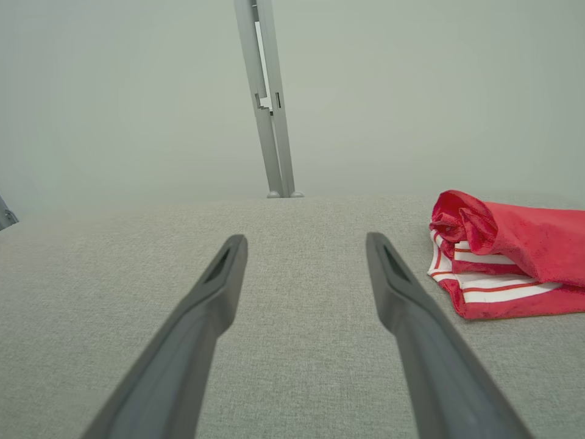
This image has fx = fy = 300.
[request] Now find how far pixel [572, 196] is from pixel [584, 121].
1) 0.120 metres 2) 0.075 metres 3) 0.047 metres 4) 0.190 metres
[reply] 4
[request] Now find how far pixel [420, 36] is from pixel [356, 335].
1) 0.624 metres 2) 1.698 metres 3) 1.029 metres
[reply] 1
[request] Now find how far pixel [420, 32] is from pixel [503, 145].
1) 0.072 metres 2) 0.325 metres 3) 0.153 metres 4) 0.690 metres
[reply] 2
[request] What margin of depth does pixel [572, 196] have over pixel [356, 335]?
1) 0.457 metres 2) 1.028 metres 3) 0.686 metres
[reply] 1
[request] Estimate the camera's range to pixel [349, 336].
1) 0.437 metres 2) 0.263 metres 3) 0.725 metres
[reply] 2
